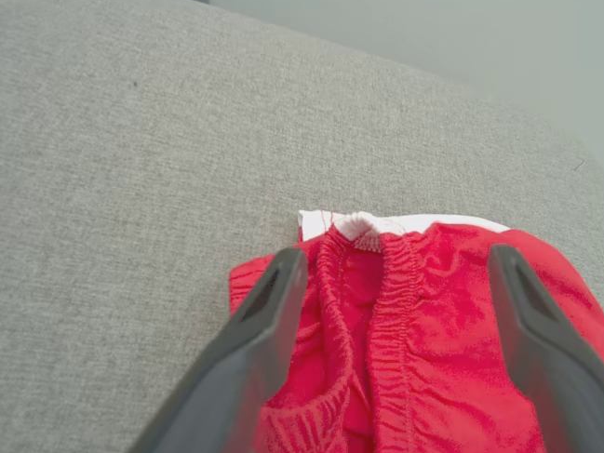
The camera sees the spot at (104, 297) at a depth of 18.8 cm.
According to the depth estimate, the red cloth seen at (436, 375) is 17.8 cm from the camera.
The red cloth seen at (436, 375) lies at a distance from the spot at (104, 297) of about 13.2 cm.
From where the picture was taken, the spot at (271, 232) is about 22.3 cm away.
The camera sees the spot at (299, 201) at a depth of 23.8 cm.
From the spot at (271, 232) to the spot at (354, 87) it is 14.5 cm.
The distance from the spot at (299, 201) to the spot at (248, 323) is 15.3 cm.
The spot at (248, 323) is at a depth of 8.8 cm.
